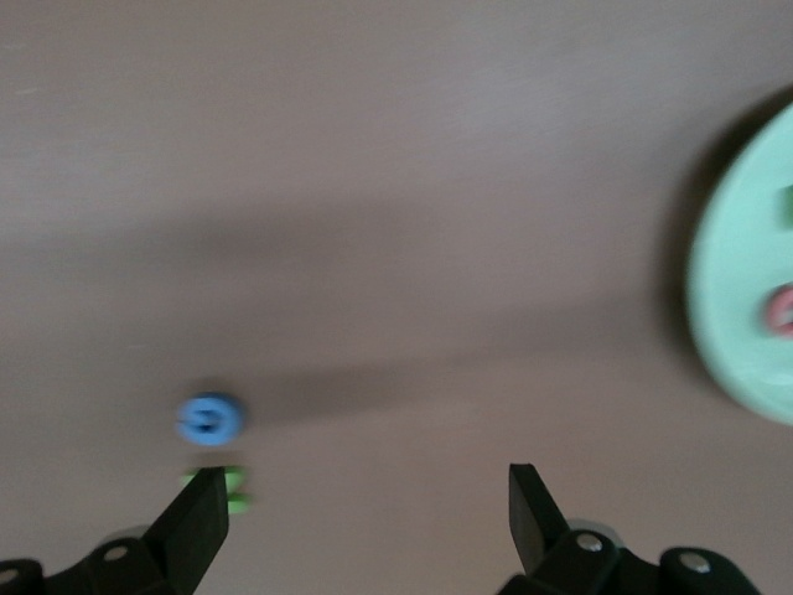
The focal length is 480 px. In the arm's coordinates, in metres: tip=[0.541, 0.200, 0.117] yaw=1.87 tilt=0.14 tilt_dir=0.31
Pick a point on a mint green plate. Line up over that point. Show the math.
Mint green plate: pixel (741, 253)
Spot straight below the gripper: (378, 349)
Gap right in the picture ≈ 0.205 m
Gap up in the picture ≈ 0.054 m
Picture right, in the arm's axes = (cos(yaw), sin(yaw)) = (cos(1.87), sin(1.87)) = (-0.295, 0.956)
Picture up, in the arm's axes = (-sin(yaw), cos(yaw)) = (-0.956, -0.295)
Move = gap right × picture right + gap up × picture up = 0.205 × (-0.295, 0.956) + 0.054 × (-0.956, -0.295) = (-0.112, 0.180) m
Goal = tip + move = (0.541, 0.200) + (-0.112, 0.180) = (0.429, 0.380) m
Distance to move = √((-0.112)² + 0.180²) = 0.212 m
Lined up already (within 0.02 m)? 0.212 ≥ 0.02, so no
